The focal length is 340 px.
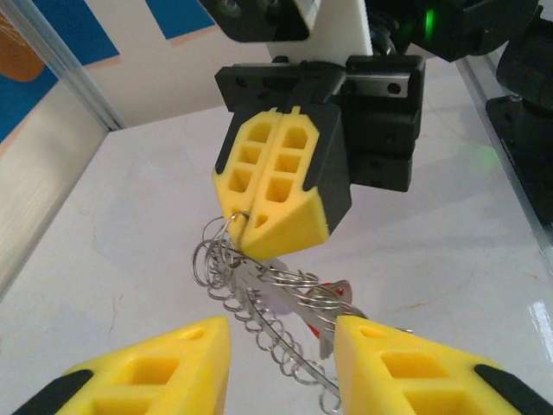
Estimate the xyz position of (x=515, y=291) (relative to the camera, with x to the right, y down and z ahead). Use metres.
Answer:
(0.213, 0.076, 0.300)

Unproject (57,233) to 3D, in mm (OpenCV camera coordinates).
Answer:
(-375, 44, 575)

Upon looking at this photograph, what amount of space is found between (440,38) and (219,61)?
53.8 centimetres

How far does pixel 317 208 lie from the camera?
13.6 cm

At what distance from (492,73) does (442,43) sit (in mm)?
356

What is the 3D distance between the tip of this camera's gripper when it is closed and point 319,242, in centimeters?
6.1

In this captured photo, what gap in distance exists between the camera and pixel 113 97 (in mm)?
759

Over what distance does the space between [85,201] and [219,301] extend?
376 millimetres

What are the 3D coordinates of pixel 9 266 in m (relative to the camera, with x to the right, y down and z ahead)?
(-0.441, 0.099, 0.556)

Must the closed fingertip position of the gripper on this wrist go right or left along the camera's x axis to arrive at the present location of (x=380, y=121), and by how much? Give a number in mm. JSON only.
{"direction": "right", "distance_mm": 47}

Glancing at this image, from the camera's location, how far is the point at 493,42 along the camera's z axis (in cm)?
21.2

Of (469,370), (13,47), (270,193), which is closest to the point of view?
(469,370)

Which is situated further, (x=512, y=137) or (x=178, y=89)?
(x=178, y=89)

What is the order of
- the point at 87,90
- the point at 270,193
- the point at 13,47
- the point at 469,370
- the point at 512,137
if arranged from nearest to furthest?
the point at 469,370
the point at 270,193
the point at 512,137
the point at 13,47
the point at 87,90

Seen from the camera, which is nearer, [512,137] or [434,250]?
[434,250]

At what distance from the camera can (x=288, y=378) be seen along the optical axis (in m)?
0.314

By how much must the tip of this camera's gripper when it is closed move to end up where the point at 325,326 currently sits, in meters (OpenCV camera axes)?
(0.017, 0.012, 0.039)

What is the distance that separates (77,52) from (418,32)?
71.1 centimetres

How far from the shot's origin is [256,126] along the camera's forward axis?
15.2 centimetres

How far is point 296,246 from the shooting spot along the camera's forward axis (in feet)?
0.475

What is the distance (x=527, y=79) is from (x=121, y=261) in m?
0.519

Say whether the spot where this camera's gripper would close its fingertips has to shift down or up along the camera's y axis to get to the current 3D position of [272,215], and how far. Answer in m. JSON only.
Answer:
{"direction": "up", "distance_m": 0.031}

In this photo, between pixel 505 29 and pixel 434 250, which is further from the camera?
pixel 434 250

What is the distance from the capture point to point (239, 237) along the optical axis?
0.137 meters

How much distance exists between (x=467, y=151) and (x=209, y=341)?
1.420ft

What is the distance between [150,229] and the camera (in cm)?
50.7

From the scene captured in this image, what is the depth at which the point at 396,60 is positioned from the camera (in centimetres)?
14.6
